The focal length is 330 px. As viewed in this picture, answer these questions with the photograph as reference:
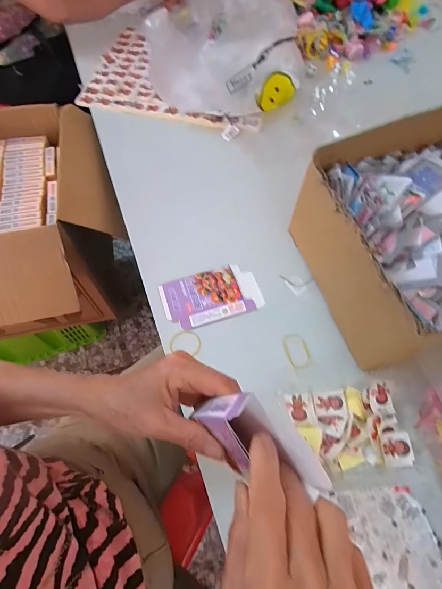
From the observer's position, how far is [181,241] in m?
0.854

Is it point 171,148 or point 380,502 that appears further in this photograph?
point 171,148

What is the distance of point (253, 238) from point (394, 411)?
50.6cm

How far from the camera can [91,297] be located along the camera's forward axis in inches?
36.63

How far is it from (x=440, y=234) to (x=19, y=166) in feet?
2.711

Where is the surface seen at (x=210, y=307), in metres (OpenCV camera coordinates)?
(-0.017, 0.020, 0.507)

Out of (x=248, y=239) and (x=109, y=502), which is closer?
(x=109, y=502)

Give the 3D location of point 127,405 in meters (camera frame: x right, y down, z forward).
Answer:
(-0.074, 0.087, 0.258)

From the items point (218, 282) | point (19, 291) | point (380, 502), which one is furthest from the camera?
point (19, 291)

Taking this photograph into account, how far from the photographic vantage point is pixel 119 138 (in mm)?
735

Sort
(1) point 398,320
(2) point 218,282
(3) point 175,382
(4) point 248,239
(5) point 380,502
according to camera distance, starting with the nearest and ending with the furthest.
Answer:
(3) point 175,382 → (1) point 398,320 → (5) point 380,502 → (2) point 218,282 → (4) point 248,239

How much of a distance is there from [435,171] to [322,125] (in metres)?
0.258

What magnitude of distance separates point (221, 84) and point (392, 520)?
73.9 centimetres

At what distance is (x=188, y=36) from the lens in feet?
2.040

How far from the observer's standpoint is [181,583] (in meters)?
0.490

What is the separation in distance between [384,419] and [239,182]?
0.533 m

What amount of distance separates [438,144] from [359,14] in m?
0.551

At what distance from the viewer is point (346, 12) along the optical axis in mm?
831

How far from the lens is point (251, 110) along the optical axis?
0.667 meters

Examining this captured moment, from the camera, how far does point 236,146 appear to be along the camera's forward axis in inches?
26.69

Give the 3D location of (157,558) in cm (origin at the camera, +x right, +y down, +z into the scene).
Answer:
(-7.3, 29.7, 37.5)

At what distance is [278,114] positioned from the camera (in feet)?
2.196

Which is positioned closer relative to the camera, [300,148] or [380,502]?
[380,502]
